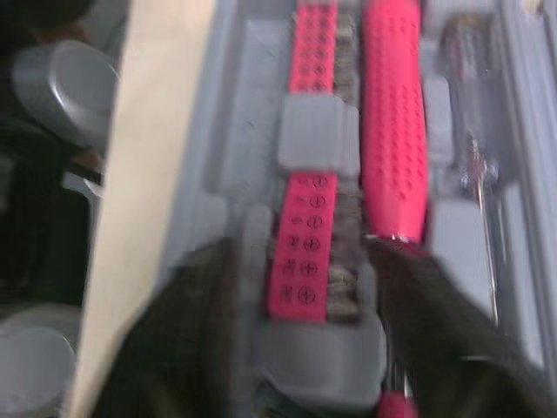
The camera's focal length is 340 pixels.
[request] How far is point (117, 264) located from the pink bit strip located at (305, 235)?
[reply] 2.9 in
[request] Next, the distance between point (119, 185) and point (85, 129).
[reply] ~7.7 in
[request] Find the depth of the pink bit strip located at (305, 235).
[reply] Estimated at 4.1 in.
[request] Let me check the distance from point (173, 91) to point (211, 210).
[reply] 2.7 in
[request] Which of the two, point (85, 129) or point (440, 111), is further from the camera?
[reply] It's point (85, 129).
[request] What's the range from the camera to point (173, 91)?
[reply] Roughly 5.9 in.
